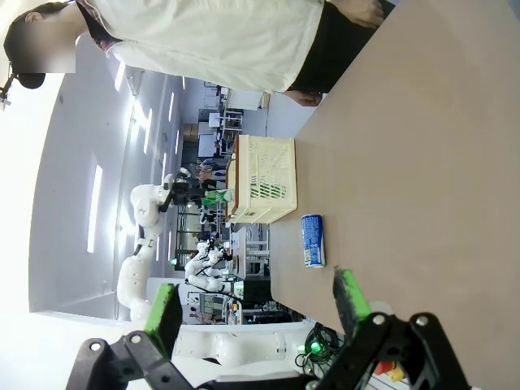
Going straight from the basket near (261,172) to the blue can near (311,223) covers 28.9 centimetres.
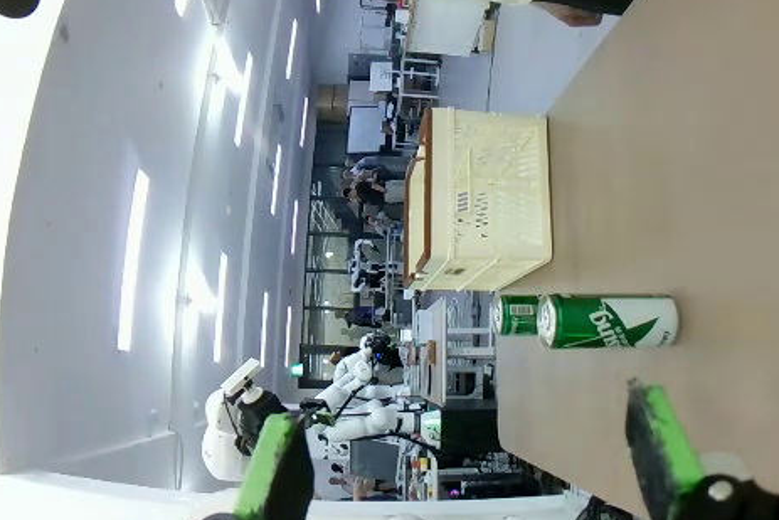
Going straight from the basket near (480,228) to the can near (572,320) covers 40.5 centimetres.
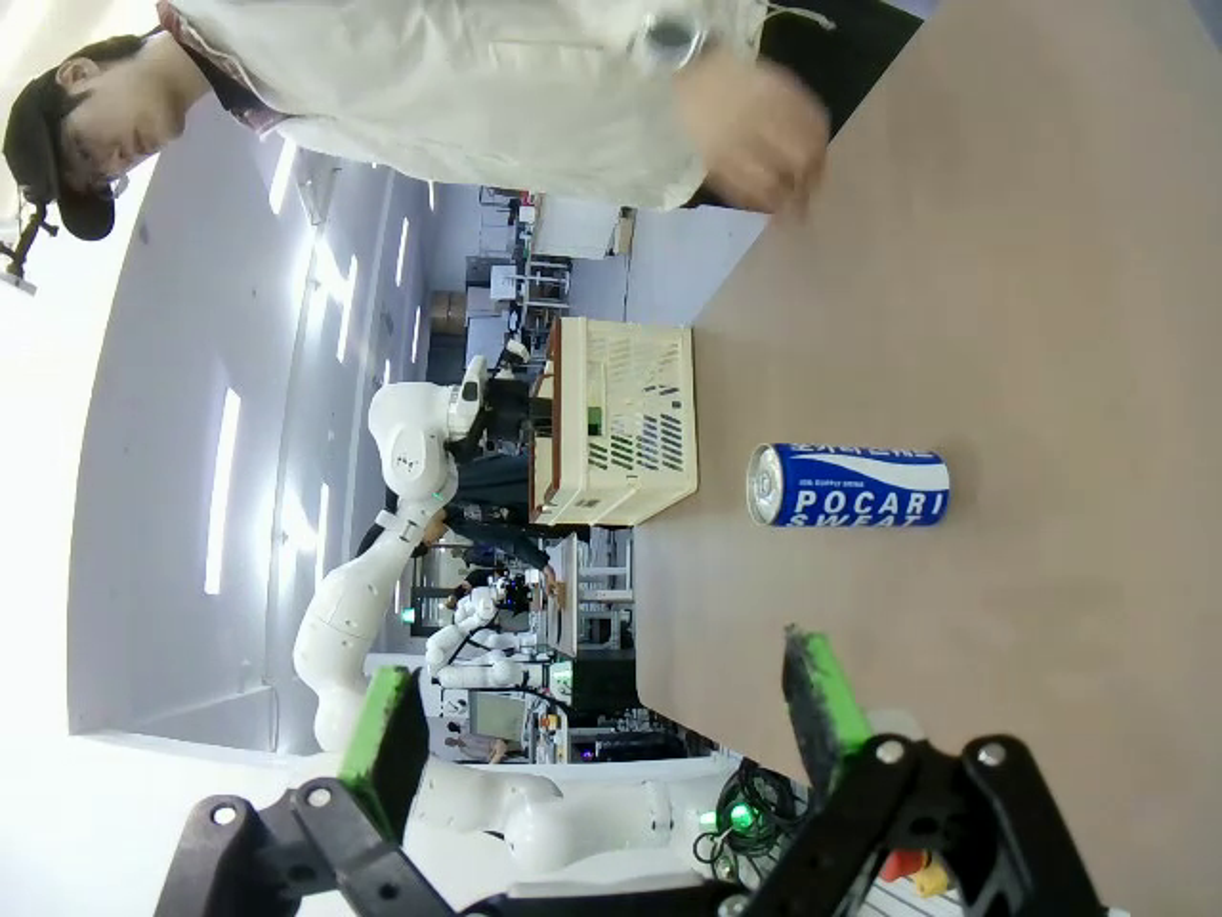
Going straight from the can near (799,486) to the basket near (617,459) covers 54.4 centimetres.
